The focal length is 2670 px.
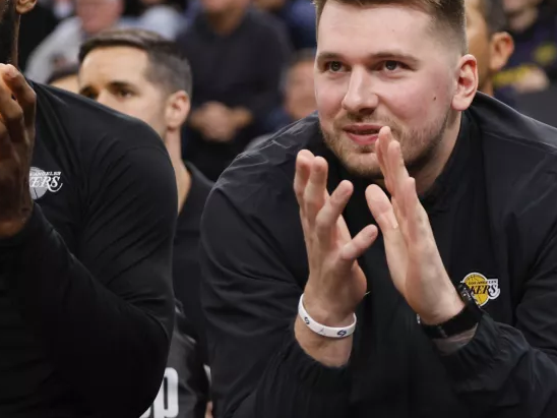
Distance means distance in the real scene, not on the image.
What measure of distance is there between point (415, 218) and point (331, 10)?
739mm

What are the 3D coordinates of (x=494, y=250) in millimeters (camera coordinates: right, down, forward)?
(448, 86, 5549)

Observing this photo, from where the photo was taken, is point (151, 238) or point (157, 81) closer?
point (151, 238)

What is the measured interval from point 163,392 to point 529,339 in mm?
2254

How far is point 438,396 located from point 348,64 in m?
0.70

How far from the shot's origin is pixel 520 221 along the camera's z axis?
550 cm

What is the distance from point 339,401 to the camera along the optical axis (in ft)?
16.6

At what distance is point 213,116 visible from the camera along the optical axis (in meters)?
16.2

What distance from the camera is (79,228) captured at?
5.75 meters

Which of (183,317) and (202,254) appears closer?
(202,254)

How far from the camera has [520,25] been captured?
17.5 m

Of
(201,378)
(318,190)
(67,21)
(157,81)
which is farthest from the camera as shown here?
(67,21)

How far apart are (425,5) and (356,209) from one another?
1.65ft

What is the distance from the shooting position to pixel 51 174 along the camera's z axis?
5.73 meters

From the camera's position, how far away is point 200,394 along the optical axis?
770 centimetres

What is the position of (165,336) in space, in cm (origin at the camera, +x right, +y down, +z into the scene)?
(-24, 27, 557)

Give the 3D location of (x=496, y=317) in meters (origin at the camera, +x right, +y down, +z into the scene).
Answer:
(0.45, 0.23, 5.55)

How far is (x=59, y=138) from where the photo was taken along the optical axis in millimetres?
5862

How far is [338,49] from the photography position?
533 centimetres

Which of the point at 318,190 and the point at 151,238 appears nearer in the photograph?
the point at 318,190

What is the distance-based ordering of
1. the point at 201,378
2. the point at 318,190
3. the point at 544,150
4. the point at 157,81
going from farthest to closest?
1. the point at 157,81
2. the point at 201,378
3. the point at 544,150
4. the point at 318,190

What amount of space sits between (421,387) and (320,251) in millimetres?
714

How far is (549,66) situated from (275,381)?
12594mm
